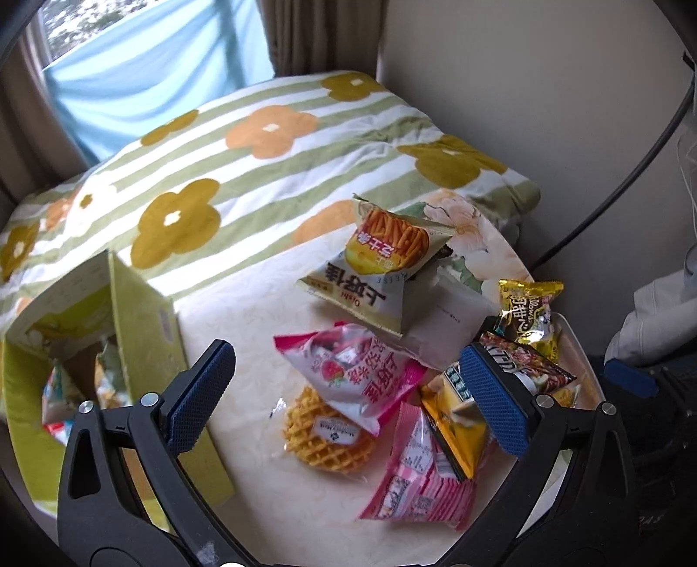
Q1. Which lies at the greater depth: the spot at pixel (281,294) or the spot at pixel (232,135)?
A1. the spot at pixel (232,135)

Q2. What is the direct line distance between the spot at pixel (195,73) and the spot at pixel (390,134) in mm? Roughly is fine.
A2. 955 mm

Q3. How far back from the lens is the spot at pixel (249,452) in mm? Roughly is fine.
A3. 221 mm

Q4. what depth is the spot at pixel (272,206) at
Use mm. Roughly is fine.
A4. 610 mm

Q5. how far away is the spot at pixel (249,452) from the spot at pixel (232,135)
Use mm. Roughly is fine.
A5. 848 mm

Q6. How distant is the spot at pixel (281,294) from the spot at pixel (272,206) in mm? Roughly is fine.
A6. 365 mm

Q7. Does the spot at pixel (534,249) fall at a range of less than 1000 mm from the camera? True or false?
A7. true

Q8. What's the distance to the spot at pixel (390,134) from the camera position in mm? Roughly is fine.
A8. 734 mm

